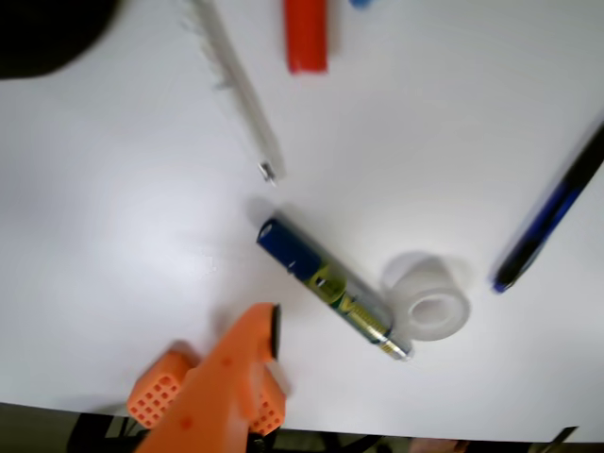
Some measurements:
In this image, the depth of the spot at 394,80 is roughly 147 mm.
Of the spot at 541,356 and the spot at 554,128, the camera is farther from the spot at 541,356.
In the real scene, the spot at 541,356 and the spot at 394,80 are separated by 237 mm, point to point.
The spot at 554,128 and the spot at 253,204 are 158 mm apart.
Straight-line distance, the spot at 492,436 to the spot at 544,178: 261 mm.
